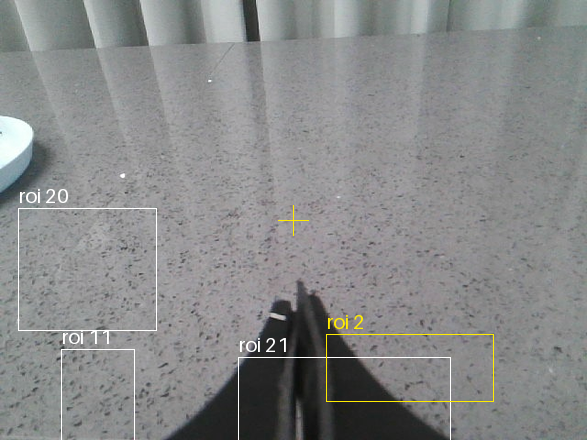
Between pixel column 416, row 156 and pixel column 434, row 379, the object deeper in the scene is pixel column 416, row 156.
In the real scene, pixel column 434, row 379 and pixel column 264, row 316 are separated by 3 inches, point to point.
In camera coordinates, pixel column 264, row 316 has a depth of 8 inches.
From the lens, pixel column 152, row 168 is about 13 inches away.
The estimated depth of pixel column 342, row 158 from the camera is 13 inches.
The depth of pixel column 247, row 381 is 3 inches.
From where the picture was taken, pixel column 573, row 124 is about 14 inches away.
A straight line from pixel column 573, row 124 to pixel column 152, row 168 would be 13 inches long.
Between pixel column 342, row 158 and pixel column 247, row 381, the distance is 11 inches.
